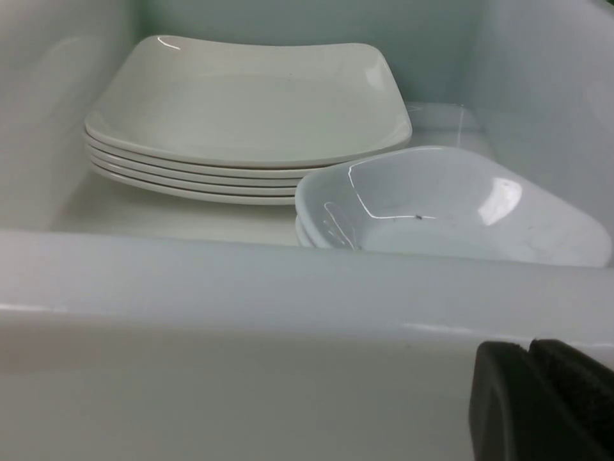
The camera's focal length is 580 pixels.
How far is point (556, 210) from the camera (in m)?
0.261
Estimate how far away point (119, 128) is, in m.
0.426
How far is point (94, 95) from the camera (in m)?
0.459
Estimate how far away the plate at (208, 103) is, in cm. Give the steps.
Real span ≈ 23.8 cm
Opposite edges: (101, 97), (405, 109)
Span in pixels = √((405 - 101)² + (109 - 97)²) = 304 px
Distance from the camera = focal length × real span / span in pixels = 580 × 23.8 / 304 = 45.4 cm
